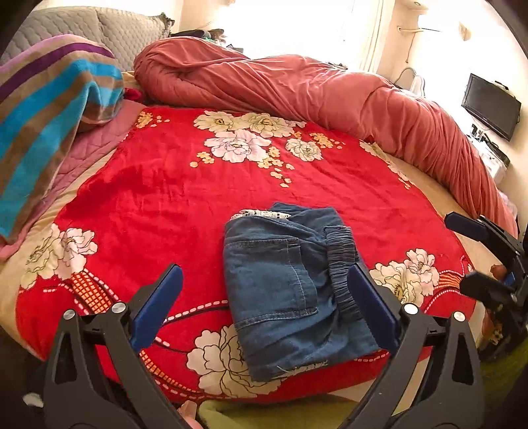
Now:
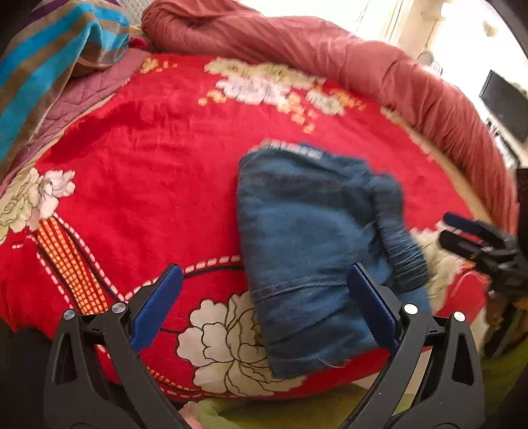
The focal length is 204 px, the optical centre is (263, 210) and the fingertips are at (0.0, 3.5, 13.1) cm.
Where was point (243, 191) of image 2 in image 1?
[227, 254]
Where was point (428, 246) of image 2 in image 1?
[395, 276]
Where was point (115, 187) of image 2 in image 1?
[129, 248]
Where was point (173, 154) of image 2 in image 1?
[172, 219]
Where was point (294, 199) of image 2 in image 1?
[264, 257]
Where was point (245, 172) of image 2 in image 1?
[228, 238]
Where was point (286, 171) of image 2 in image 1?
[258, 236]
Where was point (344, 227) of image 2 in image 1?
[300, 277]
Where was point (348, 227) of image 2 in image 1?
[303, 277]
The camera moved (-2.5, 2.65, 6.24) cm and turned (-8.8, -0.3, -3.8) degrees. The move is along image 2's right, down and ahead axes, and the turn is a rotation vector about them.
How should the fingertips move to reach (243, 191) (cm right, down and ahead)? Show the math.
In image 1: (227, 254)
Lens distortion: small
Without the rotation = (227, 254) rotated by (8.8, 0.3, 3.8) degrees = (227, 220)
Shift in y = 220 − 191 = 29 px
Pixels from centre = 220 − 210 = 10 px
Depth = (focal length × move down − pixels from centre × move ahead) ÷ shift = (204 × 2.65 − 10 × 6.24) ÷ 29 = (540.6 − 62.4) ÷ 29 = 478.2 ÷ 29 = 16.5 cm
Right of the camera = (x − centre x) × depth ÷ focal length = (243 − 263) × 16.5 ÷ 204 = -1.6 cm
Down from the camera = (y − centre y) × depth ÷ focal length = (191 − 210) × 16.5 ÷ 204 = -1.5 cm
Offset = (right, down, depth) − fingertips = (-1.6, -1.5, 16.5) − (0.0, 3.5, 13.1) = (-1.6, -5.0, 3.4) cm
Is that point where the fingertips would close? no
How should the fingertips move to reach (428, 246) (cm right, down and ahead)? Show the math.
In image 1: (395, 276)
Lens distortion: too large to triangulate
Estimated depth ≈ 20.2 cm
Right of the camera ≈ 22.1 cm
Down from the camera ≈ 4.8 cm
Offset = (right, down, depth) − fingertips = (22.1, 4.8, 20.2) − (0.0, 3.5, 13.1) = (22.1, 1.3, 7.1) cm
Is that point where the fingertips would close? no
